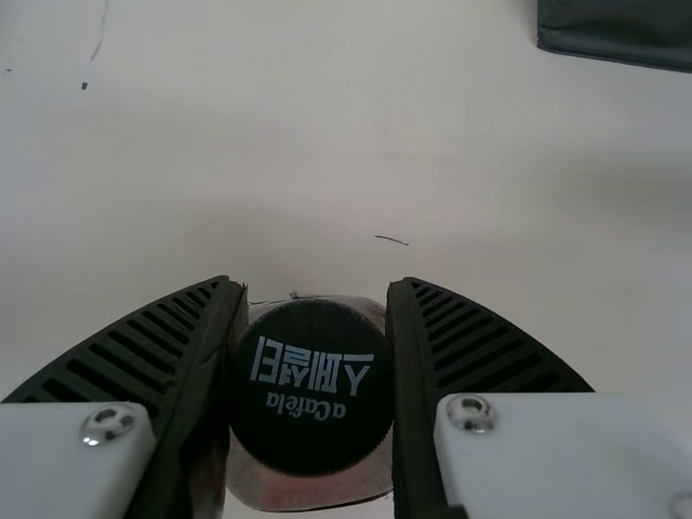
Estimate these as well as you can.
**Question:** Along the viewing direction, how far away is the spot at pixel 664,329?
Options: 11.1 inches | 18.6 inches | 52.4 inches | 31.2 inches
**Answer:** 11.1 inches

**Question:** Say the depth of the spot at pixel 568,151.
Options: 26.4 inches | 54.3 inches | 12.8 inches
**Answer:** 12.8 inches

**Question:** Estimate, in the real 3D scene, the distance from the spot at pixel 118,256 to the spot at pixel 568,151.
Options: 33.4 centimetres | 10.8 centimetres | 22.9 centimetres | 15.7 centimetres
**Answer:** 33.4 centimetres

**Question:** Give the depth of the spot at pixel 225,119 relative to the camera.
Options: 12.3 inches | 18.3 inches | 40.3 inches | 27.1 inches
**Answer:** 12.3 inches

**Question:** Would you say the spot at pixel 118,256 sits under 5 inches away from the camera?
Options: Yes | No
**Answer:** No

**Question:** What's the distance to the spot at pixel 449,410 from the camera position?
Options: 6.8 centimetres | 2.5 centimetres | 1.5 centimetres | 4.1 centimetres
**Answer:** 6.8 centimetres

